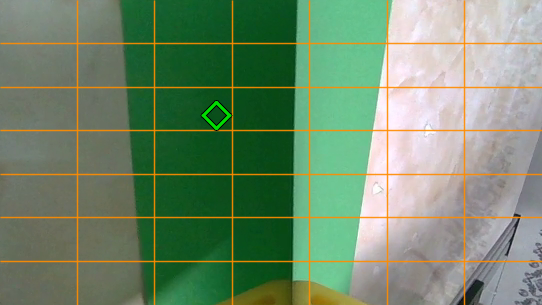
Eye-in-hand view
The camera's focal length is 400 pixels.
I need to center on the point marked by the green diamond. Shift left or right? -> left
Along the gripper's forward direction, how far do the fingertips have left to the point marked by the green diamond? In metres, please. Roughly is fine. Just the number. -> 0.02
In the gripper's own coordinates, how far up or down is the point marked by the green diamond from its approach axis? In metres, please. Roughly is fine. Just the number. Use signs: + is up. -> 0.04
